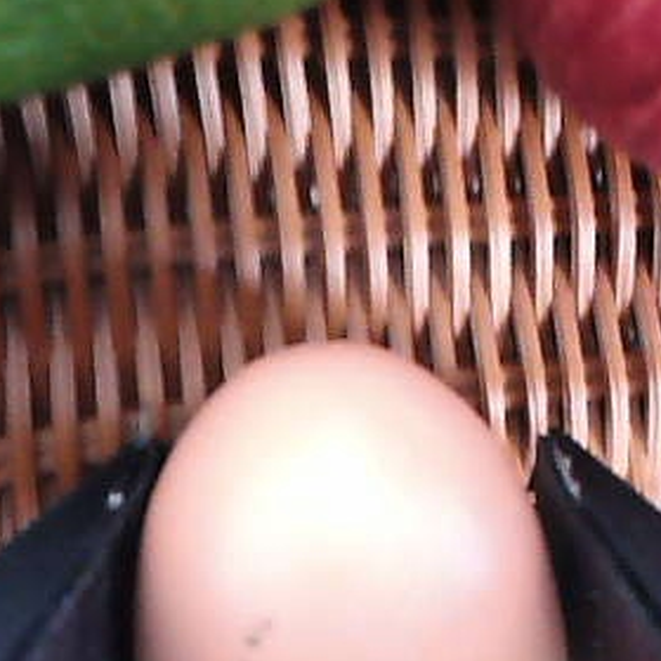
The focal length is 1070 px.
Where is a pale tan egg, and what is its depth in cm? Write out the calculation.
Position in the image: (352, 603)
Opposite edges: (142, 560), (548, 560)
Span in pixels = 548 - 142 = 406 px
Actual span ≈ 3.9 cm
Distance from the camera = focal length × actual span / span in pixels = 1070 × 3.9 / 406 = 10.3 cm
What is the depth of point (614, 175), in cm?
13.4
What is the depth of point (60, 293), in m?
0.13
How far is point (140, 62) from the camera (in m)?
0.10
